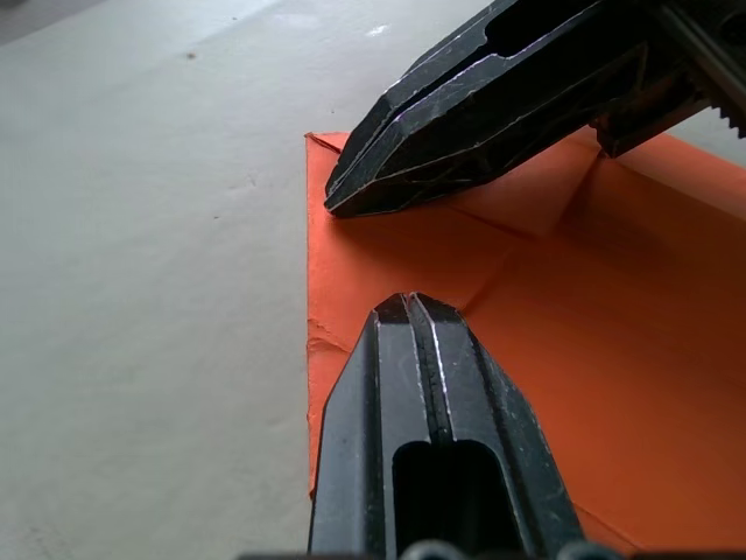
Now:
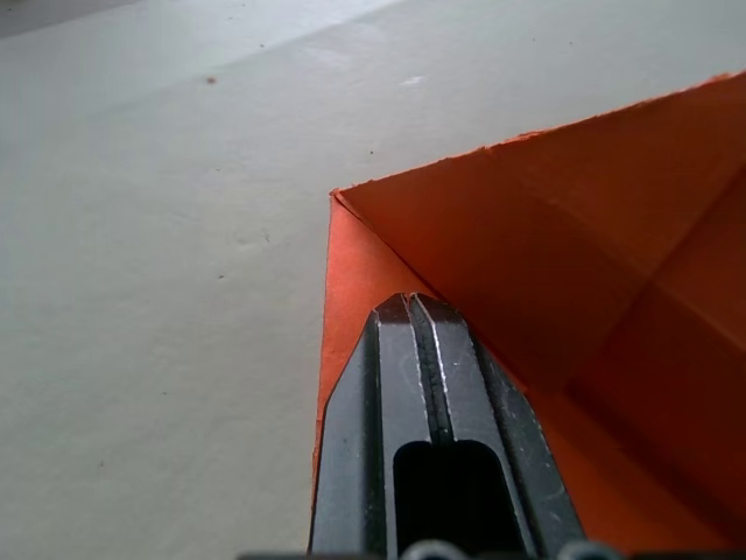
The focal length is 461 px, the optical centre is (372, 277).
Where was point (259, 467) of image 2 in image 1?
[260, 361]
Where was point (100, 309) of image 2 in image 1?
[116, 256]
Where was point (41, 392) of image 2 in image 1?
[75, 324]
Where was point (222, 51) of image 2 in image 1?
[199, 29]
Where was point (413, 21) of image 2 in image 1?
out of view
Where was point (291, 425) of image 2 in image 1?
[285, 326]
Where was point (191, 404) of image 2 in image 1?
[199, 319]
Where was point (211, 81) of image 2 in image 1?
[191, 56]
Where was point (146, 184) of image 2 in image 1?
[143, 151]
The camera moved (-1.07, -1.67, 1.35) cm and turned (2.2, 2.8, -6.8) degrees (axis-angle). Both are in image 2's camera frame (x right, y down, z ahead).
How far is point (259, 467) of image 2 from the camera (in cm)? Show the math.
In image 1: (260, 361)
Lens distortion: small
Without the rotation = (260, 361) rotated by (-2.2, -2.8, 6.8) degrees = (224, 365)
Parallax in y = 365 - 467 = -102 px
Pixels from centre = 365 - 277 = 88 px
Depth = (focal length * move down - pixels from centre * move ahead) / parallax = (461 * (-1.67) - 88 * 1.35) / (-102) = (-769.87 - 118.8) / (-102) = -888.67 / (-102) = 8.7 cm
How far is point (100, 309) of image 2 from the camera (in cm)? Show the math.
In image 1: (116, 256)
Lens distortion: small
Without the rotation = (116, 256) rotated by (-2.2, -2.8, 6.8) degrees = (90, 241)
Parallax in y = 241 - 309 = -68 px
Pixels from centre = 241 - 277 = -36 px
Depth = (focal length * move down - pixels from centre * move ahead) / parallax = (461 * (-1.67) - (-36) * 1.35) / (-68) = (-769.87 - (-48.6)) / (-68) = -721.27 / (-68) = 10.6 cm
